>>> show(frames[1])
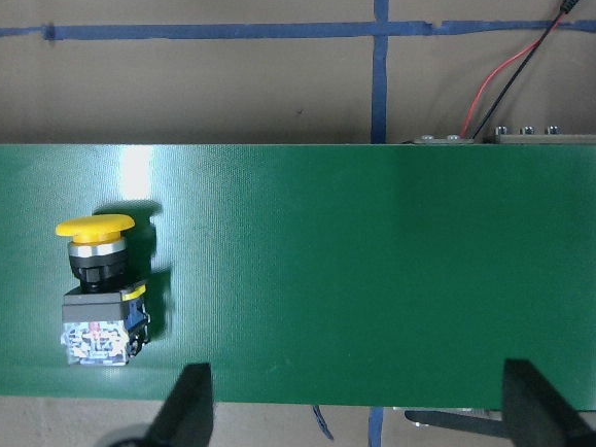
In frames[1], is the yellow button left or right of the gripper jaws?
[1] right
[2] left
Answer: [2] left
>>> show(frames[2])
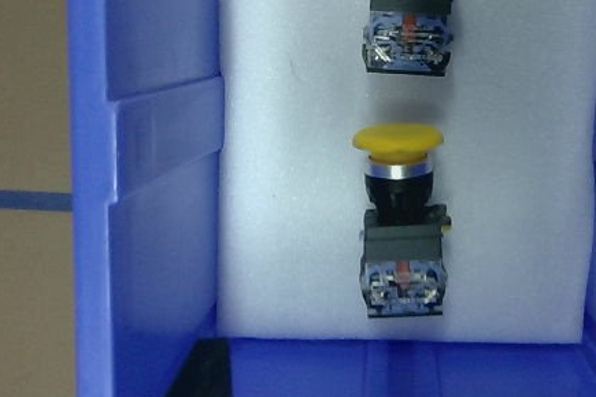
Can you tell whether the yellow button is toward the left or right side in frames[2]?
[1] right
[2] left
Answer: [1] right
